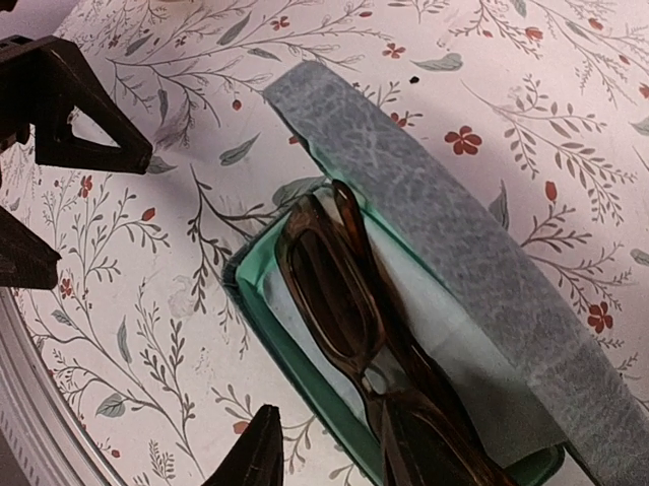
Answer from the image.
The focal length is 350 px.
**Question:** distance the surface at 451,177 and the surface at 157,184
Use inches. Number only.
**Answer:** 7.2

**Question:** What's the range from the camera to the surface at 157,184, in inches? Number only.
**Answer:** 7.6

**Question:** Work out how far the surface at 192,286 is from the camera's viewpoint. Use inches. Number only.
**Answer:** 6.8

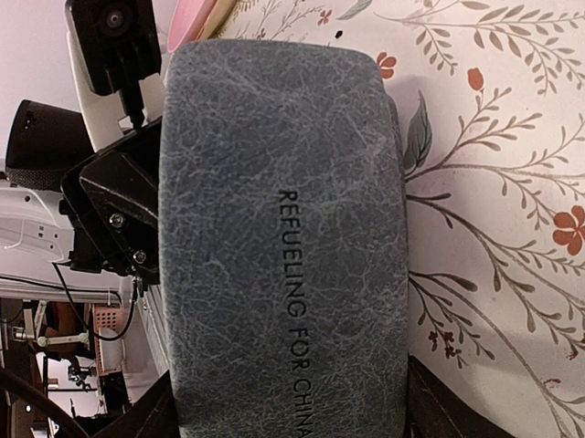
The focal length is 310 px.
**Question:** distance the surface at 433,282 and the surface at 498,311
Use inches. Number only.
**Answer:** 1.0

**Question:** What's the range from the camera to the surface at 498,311, in inches? Number only.
**Answer:** 3.2

**Question:** Work out how far the surface at 91,130 is from the camera's viewpoint. Use inches. Number only.
**Answer:** 5.5

